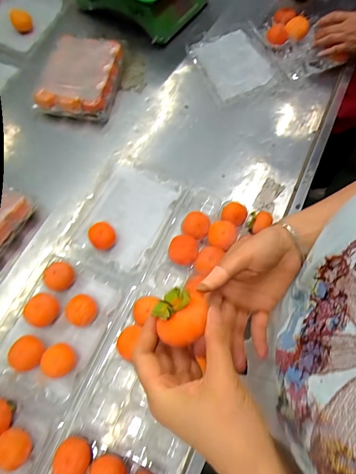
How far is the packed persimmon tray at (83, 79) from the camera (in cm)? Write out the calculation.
Endpoints: (41, 72), (119, 83)
Real size: about 18.7 cm
Apparent size = sqrt((119 - 41)^2 + (83 - 72)^2) = 79 px
Focal length: about 300 px
Depth = focal length * real size / apparent size = 300 * 18.7 / 79 = 71.0 cm
